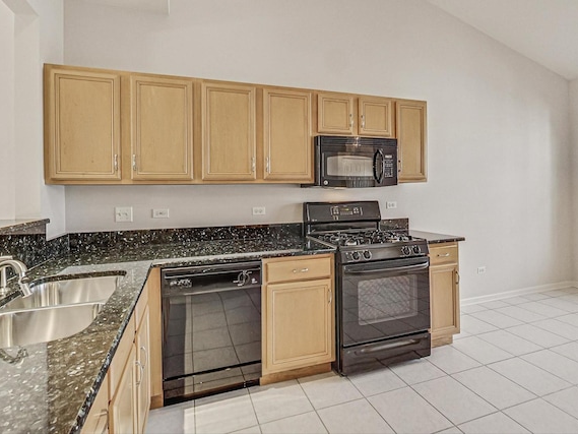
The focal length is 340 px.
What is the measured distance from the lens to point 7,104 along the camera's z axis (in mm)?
2091

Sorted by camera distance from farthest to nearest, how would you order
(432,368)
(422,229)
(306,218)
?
1. (422,229)
2. (306,218)
3. (432,368)

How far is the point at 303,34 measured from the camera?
3212 mm

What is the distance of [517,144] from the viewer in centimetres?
433

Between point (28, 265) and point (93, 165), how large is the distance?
76 centimetres

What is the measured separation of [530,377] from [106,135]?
350cm

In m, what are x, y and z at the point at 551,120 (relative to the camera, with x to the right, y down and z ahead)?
(3.52, -1.30, 4.58)

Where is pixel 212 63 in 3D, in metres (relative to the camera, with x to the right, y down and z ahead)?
(-0.66, -1.33, 2.90)

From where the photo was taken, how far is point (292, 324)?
2.41 m

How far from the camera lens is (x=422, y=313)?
2750mm

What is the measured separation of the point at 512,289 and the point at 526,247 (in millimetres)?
580

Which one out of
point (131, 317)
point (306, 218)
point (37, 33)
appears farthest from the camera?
point (306, 218)

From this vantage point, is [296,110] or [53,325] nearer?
[53,325]

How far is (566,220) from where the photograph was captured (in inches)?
186

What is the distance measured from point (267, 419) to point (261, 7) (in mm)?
3302

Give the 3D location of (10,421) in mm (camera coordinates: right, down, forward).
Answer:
(-548, 402, 652)

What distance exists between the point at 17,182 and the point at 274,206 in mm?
1884

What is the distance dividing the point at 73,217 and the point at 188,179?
95cm

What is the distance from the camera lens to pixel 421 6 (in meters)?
3.73

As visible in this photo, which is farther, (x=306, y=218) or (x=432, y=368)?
(x=306, y=218)

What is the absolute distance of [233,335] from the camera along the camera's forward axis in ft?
7.37

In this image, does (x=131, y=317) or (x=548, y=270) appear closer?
(x=131, y=317)

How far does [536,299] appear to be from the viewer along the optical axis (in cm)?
426
